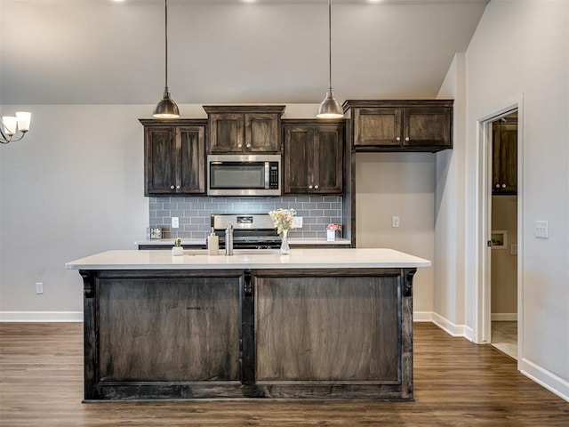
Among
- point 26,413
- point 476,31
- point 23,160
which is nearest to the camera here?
point 26,413

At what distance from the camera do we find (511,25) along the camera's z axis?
12.5 feet

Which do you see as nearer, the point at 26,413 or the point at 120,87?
the point at 26,413

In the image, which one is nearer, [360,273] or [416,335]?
[360,273]

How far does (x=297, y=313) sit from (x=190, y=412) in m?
0.92

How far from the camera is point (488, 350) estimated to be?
418cm

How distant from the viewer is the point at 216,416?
2.86m

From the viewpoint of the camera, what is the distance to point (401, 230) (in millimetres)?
5309

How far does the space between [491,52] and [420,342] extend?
9.09 feet

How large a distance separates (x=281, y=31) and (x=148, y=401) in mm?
3513

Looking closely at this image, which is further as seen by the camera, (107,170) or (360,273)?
(107,170)

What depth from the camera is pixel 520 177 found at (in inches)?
141

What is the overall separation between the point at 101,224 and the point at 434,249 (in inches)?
152

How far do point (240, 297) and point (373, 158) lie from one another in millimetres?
2827

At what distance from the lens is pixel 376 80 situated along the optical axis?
5.10 meters

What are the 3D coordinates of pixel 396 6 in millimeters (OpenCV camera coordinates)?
(1062, -1951, 4367)

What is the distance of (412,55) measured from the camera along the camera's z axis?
190 inches

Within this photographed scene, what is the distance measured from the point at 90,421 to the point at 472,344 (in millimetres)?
3343

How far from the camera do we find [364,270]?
121 inches

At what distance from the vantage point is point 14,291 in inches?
211

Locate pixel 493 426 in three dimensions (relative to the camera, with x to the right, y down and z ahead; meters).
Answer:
(1.23, 1.25, 2.72)

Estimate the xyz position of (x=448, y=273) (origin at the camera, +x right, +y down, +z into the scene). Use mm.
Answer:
(1730, 633, 4879)

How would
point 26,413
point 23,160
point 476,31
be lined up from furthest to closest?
point 23,160 → point 476,31 → point 26,413
